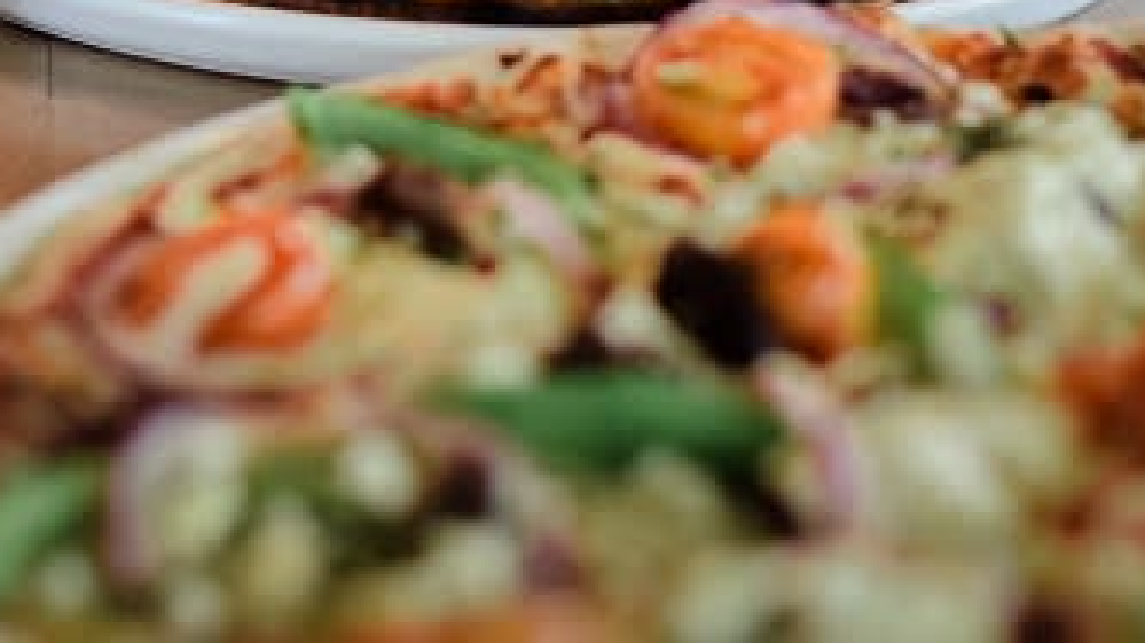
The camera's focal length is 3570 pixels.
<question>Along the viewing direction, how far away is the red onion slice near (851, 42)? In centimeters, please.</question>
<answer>59.1 centimeters, roughly.</answer>
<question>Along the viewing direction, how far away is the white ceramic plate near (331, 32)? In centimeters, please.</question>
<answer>65.6 centimeters, roughly.</answer>
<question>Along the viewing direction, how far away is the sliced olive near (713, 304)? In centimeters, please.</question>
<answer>52.0 centimeters, roughly.</answer>
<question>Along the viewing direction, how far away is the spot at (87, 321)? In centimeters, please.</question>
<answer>52.0 centimeters, roughly.</answer>
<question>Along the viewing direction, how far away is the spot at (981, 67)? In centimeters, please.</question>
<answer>60.2 centimeters, roughly.</answer>
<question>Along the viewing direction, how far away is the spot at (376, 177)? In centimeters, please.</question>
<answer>55.7 centimeters, roughly.</answer>
